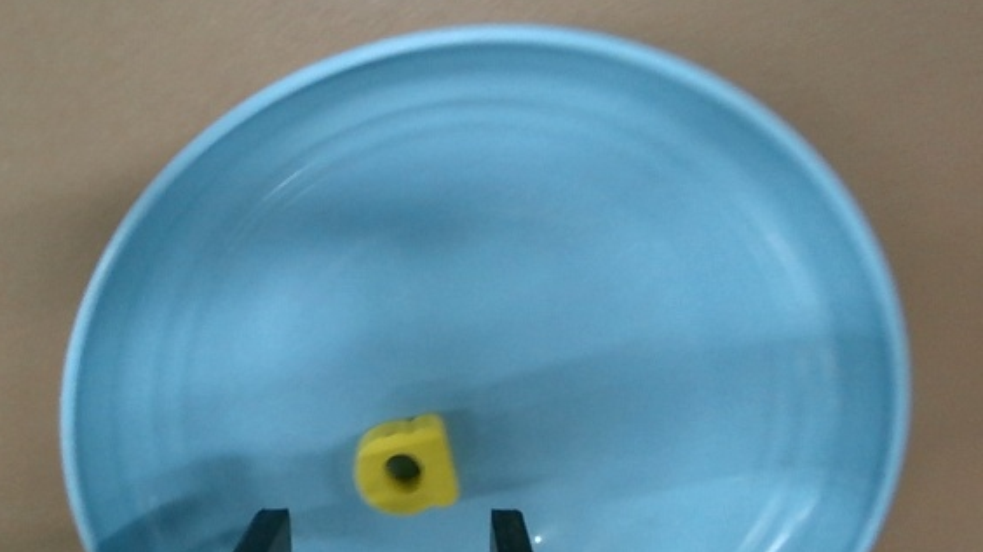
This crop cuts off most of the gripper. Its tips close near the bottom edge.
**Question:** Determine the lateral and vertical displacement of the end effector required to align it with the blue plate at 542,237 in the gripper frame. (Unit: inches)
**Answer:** 1.5 inches right; 2.9 inches up.

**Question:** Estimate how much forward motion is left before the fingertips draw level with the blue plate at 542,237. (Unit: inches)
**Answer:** 0.3 inches.

